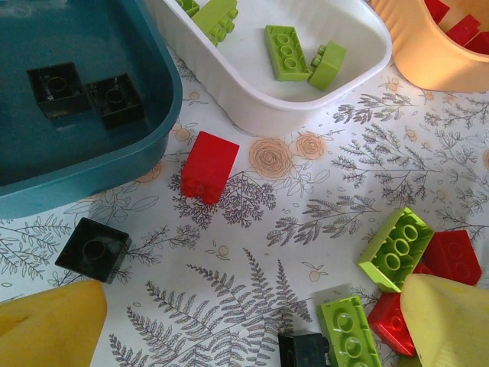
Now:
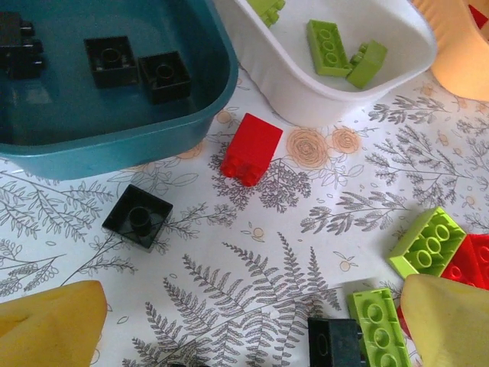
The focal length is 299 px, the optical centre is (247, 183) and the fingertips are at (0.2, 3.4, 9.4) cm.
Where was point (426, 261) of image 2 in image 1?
[395, 264]
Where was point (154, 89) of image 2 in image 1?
[104, 115]
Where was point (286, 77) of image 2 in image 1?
[238, 92]
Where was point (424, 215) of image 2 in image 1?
[392, 217]
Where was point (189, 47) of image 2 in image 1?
[139, 67]
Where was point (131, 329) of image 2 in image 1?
[97, 363]
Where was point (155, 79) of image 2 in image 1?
[105, 104]
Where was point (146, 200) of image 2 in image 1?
[101, 232]
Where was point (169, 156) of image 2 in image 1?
[127, 181]
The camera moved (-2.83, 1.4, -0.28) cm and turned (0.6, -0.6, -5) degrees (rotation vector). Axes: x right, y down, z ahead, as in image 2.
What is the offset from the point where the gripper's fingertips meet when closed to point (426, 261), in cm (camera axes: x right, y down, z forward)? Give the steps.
Match in image 1: (395, 264)
Lens distortion: small
With the camera's turn undone = (395, 264) rotated by (-0.6, 0.6, 5) degrees = (392, 281)
Shift in x = 392 - 426 = -34 px
Pixels from centre = 392 - 247 = 145 px
Depth = (focal length * move right - pixels from centre * move ahead) / shift = (299 * (-2.83) - 145 * (-0.28)) / (-34) = (-846.17 - (-40.6)) / (-34) = -805.57 / (-34) = 23.7 cm
Right of the camera: about 14.4 cm
Down from the camera: about 6.3 cm
From the fingertips = (right, down, depth) - fingertips = (14.4, 6.3, 23.7) - (0.2, 3.4, 9.4) = (14.2, 2.9, 14.3) cm
Between the fingers? no
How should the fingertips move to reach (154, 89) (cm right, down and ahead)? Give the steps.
Match in image 1: (104, 115)
Lens distortion: small
With the camera's turn undone = (104, 115) rotated by (-0.6, 0.6, 5) degrees = (114, 107)
Shift in x = 114 - 154 = -40 px
Pixels from centre = 114 - 247 = -133 px
Depth = (focal length * move right - pixels from centre * move ahead) / shift = (299 * (-2.83) - (-133) * (-0.28)) / (-40) = (-846.17 - 37.24) / (-40) = -883.41 / (-40) = 22.1 cm
Right of the camera: about -6.9 cm
Down from the camera: about -7.1 cm
From the fingertips = (right, down, depth) - fingertips = (-6.9, -7.1, 22.1) - (0.2, 3.4, 9.4) = (-7.1, -10.5, 12.7) cm
Between the fingers? no
